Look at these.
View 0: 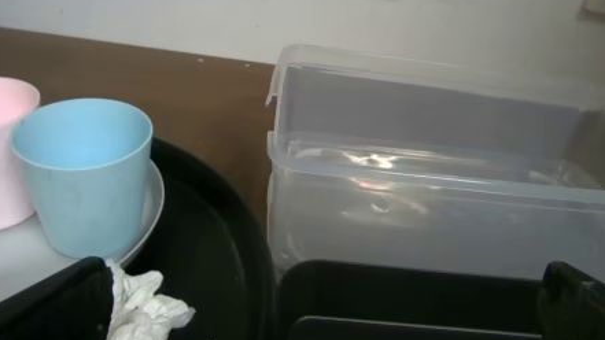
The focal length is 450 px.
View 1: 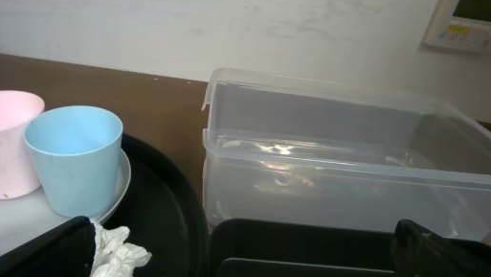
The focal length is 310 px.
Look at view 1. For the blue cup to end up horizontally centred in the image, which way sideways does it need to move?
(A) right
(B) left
(A)

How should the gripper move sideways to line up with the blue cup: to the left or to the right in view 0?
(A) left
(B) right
(A)

